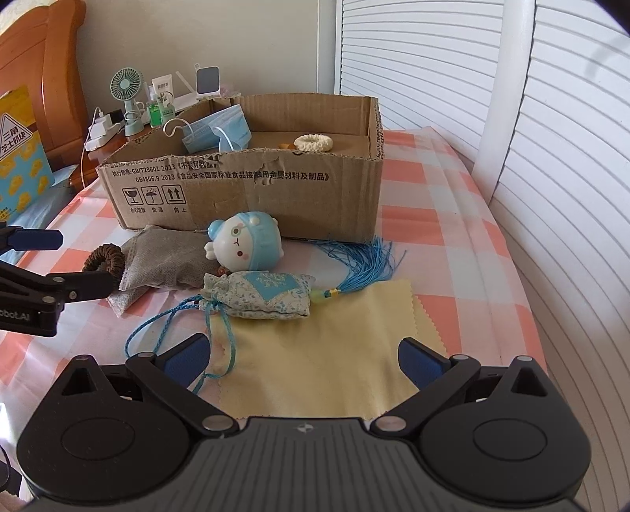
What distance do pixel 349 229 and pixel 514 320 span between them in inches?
5.70

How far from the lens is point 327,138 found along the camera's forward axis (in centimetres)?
34.1

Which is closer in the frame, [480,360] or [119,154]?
[480,360]

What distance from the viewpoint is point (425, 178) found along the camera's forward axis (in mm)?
321

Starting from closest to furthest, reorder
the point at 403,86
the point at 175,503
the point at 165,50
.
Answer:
the point at 175,503
the point at 403,86
the point at 165,50

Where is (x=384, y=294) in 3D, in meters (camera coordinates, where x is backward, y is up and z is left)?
(-0.190, -0.018, -0.050)

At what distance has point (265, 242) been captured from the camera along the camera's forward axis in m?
0.195

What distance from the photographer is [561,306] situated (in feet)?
0.782

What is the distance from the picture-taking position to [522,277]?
0.980 ft

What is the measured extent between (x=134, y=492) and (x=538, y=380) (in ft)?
0.368

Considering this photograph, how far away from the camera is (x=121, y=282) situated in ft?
0.601

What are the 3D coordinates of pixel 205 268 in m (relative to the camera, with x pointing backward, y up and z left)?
(-0.203, 0.000, 0.074)

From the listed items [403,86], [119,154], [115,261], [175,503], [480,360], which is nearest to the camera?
[175,503]

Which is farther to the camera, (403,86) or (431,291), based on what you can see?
(403,86)

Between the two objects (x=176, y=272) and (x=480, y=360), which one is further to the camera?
(x=176, y=272)

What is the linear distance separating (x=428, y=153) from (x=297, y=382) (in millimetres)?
370

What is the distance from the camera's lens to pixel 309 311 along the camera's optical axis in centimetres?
18.2

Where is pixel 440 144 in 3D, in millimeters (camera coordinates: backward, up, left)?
(-410, 199, -211)

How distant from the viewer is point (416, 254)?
0.746ft

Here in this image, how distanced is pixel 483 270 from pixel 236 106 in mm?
344

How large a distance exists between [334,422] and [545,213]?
0.333m

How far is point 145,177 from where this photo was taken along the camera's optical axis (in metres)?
0.211

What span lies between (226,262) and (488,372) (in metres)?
0.167
